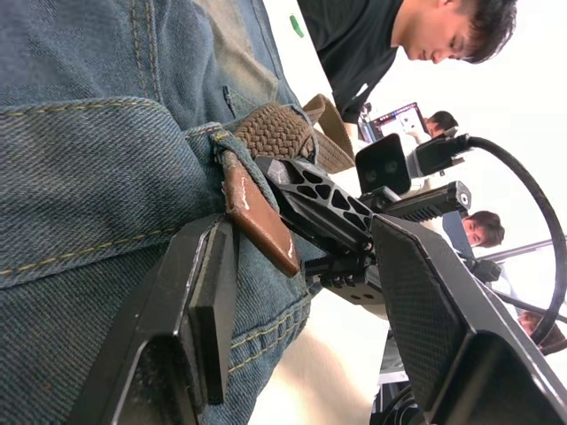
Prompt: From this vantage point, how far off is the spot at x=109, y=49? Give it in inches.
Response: about 4.7 inches

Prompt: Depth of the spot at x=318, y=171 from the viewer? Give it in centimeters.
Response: about 15.6 centimeters

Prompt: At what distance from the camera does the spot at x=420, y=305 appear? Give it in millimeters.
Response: about 69 millimeters

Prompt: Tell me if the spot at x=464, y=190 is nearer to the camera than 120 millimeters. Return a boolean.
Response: false

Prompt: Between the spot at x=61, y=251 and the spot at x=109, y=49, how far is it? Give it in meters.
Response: about 0.078 meters

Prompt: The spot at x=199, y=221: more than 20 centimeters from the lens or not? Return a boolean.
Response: false

